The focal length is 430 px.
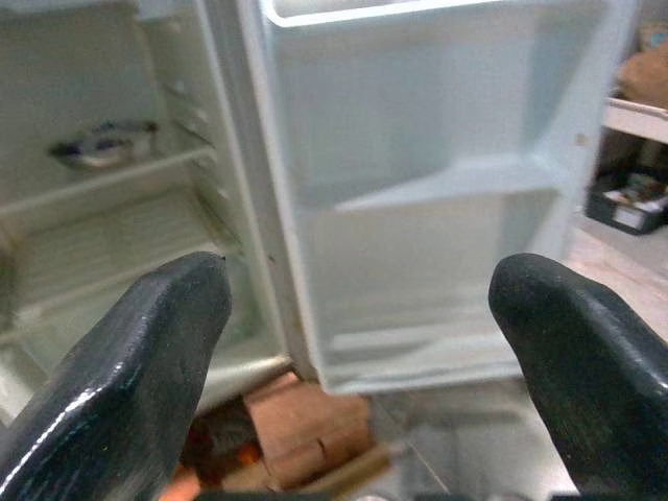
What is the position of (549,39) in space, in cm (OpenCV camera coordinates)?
(22.2, -22.2, 43.0)

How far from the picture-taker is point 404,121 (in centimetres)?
49.1

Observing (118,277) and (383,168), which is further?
(118,277)

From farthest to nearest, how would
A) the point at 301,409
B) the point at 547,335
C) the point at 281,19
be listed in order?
the point at 301,409
the point at 281,19
the point at 547,335

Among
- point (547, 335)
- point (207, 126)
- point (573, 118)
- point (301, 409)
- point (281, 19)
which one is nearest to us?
point (547, 335)

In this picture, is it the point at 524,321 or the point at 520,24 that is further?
the point at 520,24

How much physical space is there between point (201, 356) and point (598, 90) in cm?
50.1

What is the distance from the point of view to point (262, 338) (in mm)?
826

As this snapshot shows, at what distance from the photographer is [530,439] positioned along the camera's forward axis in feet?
2.831

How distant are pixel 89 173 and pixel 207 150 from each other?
161 mm

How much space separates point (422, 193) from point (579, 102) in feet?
0.648

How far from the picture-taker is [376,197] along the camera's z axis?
49.7 centimetres

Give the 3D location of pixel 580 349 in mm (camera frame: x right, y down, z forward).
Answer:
(42, 16, 71)

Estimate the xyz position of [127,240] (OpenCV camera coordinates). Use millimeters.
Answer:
(-360, -23, 731)

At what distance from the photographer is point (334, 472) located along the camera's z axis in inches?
31.68

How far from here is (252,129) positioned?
49.0 centimetres

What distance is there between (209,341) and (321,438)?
2.458ft

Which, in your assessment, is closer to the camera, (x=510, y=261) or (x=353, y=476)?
(x=510, y=261)

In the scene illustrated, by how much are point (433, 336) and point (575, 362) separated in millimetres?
578

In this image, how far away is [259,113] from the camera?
1.518 ft

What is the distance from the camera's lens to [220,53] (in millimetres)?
463

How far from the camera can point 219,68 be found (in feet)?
1.572

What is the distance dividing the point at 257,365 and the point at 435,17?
629 millimetres
